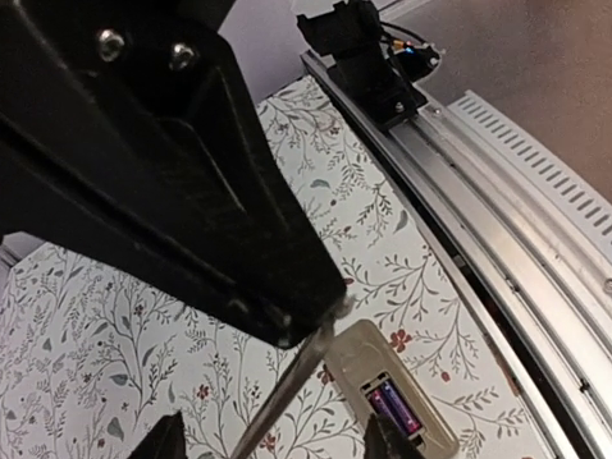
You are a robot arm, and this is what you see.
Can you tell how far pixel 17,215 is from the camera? about 7.1cm
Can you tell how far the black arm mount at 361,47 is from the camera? about 48.8cm
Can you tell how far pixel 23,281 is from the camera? about 68.8cm
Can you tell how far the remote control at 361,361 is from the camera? about 31.0cm
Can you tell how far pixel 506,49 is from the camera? about 48.8cm
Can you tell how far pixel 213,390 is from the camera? about 37.3cm
